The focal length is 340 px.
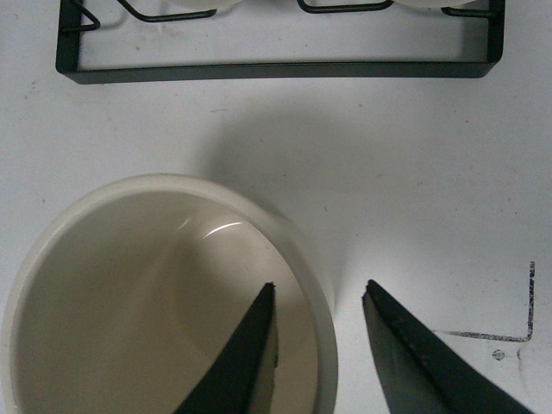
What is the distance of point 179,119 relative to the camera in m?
0.188

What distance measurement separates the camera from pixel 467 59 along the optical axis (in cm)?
16.2

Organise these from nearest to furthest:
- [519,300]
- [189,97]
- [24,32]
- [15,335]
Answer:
[15,335], [519,300], [189,97], [24,32]

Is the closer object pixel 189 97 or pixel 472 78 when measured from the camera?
pixel 472 78

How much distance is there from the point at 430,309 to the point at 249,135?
0.406 feet

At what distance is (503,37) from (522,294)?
11.7cm

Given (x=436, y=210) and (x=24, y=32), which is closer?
(x=436, y=210)

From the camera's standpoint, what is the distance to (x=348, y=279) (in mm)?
168

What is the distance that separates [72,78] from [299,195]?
5.83 inches

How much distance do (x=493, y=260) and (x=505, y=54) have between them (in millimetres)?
98

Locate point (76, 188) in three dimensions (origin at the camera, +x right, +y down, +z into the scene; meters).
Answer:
(-0.115, -0.013, 0.197)

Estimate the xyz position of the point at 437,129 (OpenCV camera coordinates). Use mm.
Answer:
(78, -39, 165)

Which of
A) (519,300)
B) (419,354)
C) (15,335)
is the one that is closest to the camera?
(419,354)

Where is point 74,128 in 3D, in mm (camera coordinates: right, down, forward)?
(-118, -49, 199)

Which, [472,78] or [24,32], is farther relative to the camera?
[24,32]

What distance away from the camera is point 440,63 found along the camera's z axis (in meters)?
0.159

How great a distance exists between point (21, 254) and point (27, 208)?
0.028 metres

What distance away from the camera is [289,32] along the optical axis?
0.579ft

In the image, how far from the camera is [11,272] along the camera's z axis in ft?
0.662

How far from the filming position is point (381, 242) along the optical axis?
0.545 feet

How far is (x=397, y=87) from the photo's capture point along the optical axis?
0.557 ft

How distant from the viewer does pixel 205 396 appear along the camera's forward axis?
61mm

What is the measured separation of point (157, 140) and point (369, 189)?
117 mm
